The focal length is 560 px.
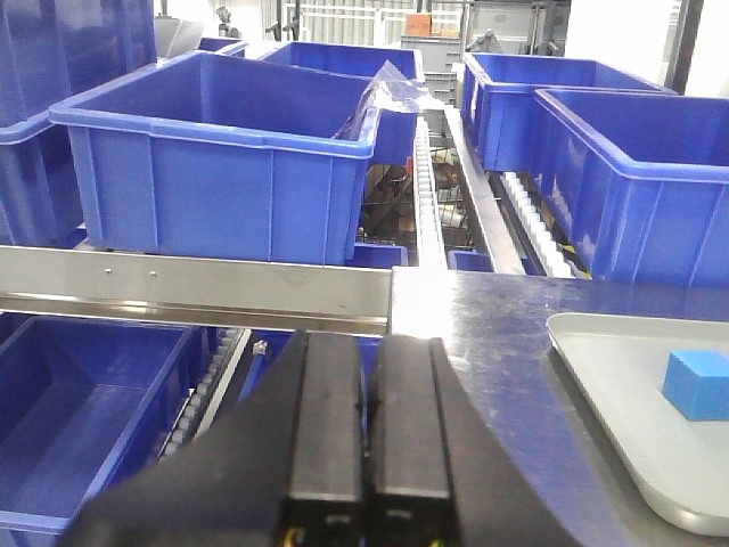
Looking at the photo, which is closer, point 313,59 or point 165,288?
point 165,288

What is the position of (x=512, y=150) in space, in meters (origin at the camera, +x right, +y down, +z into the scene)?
(0.298, -0.187, 1.061)

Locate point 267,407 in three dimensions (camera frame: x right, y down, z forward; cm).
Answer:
(-1.3, 2.4, 8.8)

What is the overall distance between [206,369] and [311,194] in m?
0.85

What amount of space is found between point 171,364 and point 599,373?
2.896ft

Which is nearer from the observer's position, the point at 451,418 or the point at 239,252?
the point at 451,418

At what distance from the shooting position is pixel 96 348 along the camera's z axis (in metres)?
1.24

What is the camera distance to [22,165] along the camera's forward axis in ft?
2.13

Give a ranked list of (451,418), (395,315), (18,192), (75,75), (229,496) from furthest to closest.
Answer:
(75,75) > (18,192) > (395,315) > (451,418) > (229,496)

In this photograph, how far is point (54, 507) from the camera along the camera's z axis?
96.4 cm

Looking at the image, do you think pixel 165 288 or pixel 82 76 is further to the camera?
pixel 82 76

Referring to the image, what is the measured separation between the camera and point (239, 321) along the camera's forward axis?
693 mm

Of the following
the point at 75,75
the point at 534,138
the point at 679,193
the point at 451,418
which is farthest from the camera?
the point at 534,138

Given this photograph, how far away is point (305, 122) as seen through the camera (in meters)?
1.03

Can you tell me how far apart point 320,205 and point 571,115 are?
1.343 ft

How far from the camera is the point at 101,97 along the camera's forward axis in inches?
27.51

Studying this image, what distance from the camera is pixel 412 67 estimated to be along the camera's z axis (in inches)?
55.05

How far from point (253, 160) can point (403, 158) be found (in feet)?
1.75

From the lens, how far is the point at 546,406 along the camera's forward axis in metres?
0.40

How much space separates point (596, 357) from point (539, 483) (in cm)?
16.7

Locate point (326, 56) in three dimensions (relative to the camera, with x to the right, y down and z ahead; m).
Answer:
(-0.066, -0.484, 1.407)

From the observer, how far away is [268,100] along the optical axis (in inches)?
40.21

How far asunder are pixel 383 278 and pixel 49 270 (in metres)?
0.40
